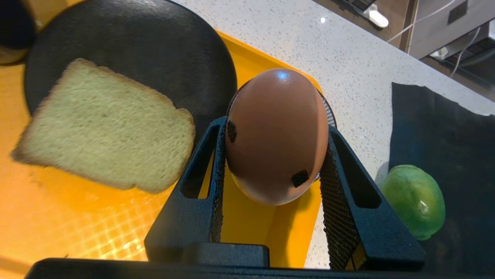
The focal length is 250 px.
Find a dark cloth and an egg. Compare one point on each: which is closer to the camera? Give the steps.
Dark cloth: pixel (456, 155), depth ≈ 38.3 cm
Egg: pixel (277, 135), depth ≈ 8.7 cm
Compare the depths: 8.7 < 38.3
Answer: egg
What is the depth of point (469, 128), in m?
0.401
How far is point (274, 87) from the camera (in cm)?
9.0
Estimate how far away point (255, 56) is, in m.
0.303
